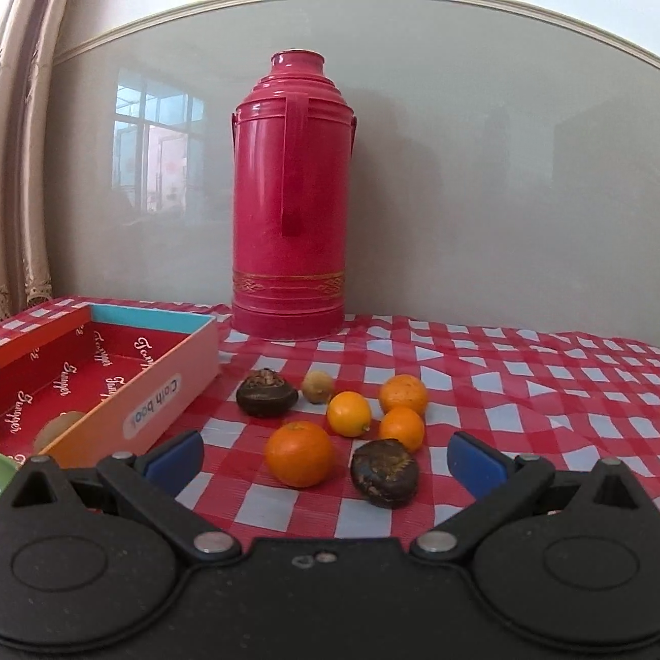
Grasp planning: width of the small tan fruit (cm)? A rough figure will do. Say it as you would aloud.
three centimetres

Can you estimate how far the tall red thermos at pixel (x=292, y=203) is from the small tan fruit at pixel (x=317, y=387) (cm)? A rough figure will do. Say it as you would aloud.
nineteen centimetres

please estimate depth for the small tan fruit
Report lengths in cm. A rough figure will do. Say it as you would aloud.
thirty-one centimetres

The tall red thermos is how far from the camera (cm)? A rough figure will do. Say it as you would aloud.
thirty-seven centimetres

